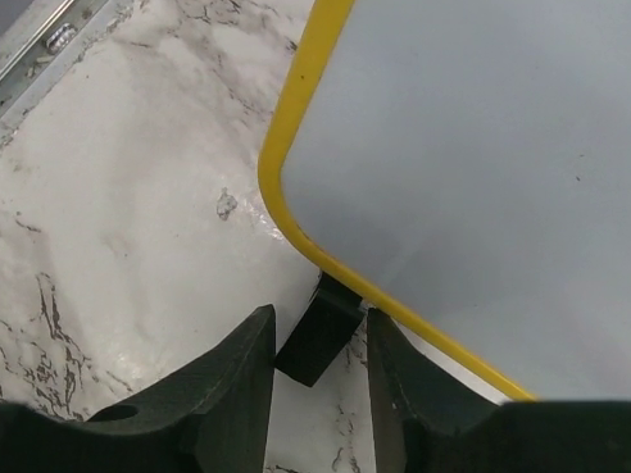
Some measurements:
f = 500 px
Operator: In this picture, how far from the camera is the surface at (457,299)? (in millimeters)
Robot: Roughly 125 mm.
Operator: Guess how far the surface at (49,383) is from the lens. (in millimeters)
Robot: Roughly 162 mm.
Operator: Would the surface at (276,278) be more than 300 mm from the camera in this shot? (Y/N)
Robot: N.
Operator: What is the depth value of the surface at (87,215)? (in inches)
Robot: Roughly 6.4 in.
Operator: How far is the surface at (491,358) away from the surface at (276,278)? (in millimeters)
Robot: Roughly 69 mm.
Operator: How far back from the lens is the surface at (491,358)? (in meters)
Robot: Roughly 0.132 m.
